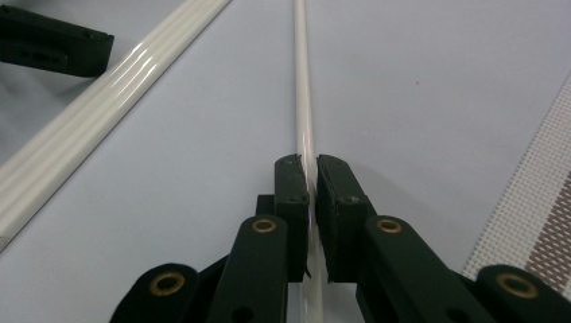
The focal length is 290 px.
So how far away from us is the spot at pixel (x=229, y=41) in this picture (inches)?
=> 5.9 inches
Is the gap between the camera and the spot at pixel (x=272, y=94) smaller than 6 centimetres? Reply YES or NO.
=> NO
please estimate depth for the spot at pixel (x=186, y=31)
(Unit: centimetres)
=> 15.3 centimetres
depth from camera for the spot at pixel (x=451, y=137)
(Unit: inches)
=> 4.6 inches
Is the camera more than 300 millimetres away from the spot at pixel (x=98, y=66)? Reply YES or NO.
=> NO
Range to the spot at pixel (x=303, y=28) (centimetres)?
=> 14.9 centimetres
